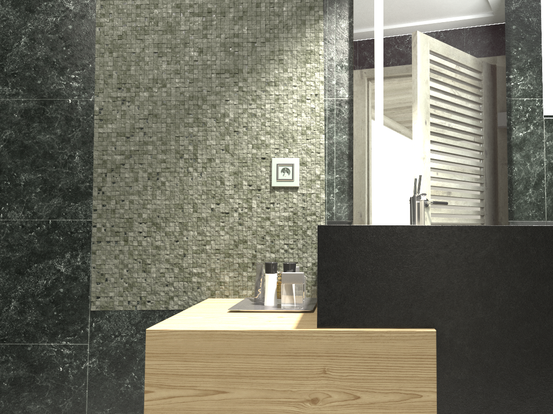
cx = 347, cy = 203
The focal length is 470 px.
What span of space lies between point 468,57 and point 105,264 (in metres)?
1.86

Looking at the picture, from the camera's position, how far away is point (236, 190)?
212cm

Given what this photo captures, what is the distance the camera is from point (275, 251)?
210cm

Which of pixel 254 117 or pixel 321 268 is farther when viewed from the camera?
pixel 254 117

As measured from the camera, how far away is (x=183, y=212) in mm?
2111

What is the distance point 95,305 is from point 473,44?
80.5 inches

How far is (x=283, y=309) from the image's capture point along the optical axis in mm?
1805

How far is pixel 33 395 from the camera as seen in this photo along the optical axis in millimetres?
2075

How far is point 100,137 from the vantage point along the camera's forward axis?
213 centimetres

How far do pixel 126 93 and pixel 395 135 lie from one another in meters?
1.23

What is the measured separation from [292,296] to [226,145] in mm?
11822

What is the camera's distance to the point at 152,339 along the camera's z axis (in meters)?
1.45

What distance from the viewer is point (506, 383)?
1.46 metres

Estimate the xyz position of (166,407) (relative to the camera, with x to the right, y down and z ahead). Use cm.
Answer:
(-55, 62, 144)

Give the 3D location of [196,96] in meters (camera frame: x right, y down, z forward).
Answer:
(-0.68, -0.49, 2.14)

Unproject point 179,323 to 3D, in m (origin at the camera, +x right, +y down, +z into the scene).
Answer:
(-0.55, 0.39, 1.54)

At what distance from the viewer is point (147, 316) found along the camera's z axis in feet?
6.86

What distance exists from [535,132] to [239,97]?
1.35 metres

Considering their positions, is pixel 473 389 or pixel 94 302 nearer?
pixel 473 389

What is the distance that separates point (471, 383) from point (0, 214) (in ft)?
6.93
